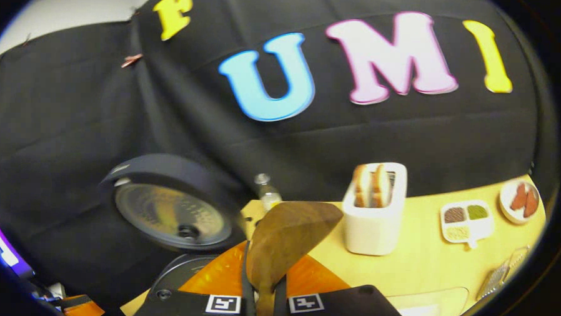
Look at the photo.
Please tell me the depth of the small bottle seen at [266, 191] as seen from the camera. 23.2 inches.
Please tell me the depth of the white holder seen at [374, 216] as seen from the camera. 13.0 inches.
Please tell me the depth of point [162, 47] as seen from the camera. 26.2 inches.
Please tell me the depth of point [282, 56] as seen from the camera. 21.3 inches.
Please tell me the depth of point [375, 107] as seen from the camera. 20.9 inches.
Please tell me the depth of point [273, 19] as seen from the camera. 19.4 inches.
